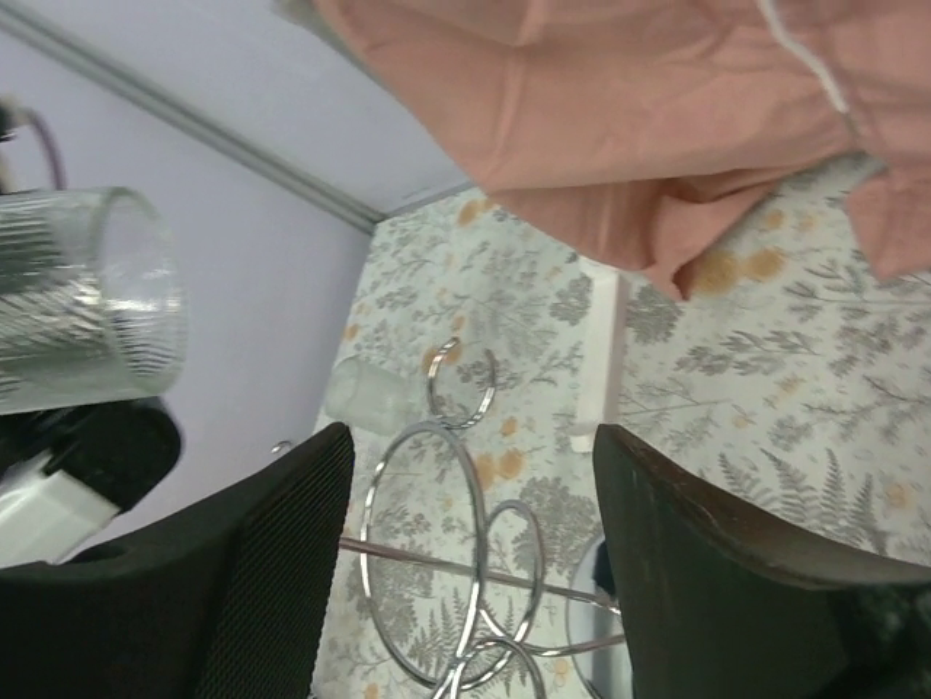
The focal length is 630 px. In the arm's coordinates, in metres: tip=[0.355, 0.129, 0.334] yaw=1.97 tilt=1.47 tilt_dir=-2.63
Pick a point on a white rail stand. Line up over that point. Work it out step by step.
White rail stand: pixel (610, 284)
Where the gripper would land: (908, 605)
Error right in the picture ≈ -0.143 m
Error up in the picture ≈ 0.285 m
Picture right, in the arm's axes = (cos(yaw), sin(yaw)) = (cos(1.97), sin(1.97)) = (-0.389, 0.921)
Picture up, in the arm's axes = (-sin(yaw), cos(yaw)) = (-0.921, -0.389)
Move = error right * picture right + error up * picture up = -0.143 * (-0.389, 0.921) + 0.285 * (-0.921, -0.389) = (-0.207, -0.243) m
New position = tip + move = (0.355, 0.129) + (-0.207, -0.243) = (0.148, -0.114) m
Length of the move = sqrt((-0.207)^2 + (-0.243)^2) = 0.319 m
Lined up before moving (within 0.02 m)? 0.319 >= 0.02, so no
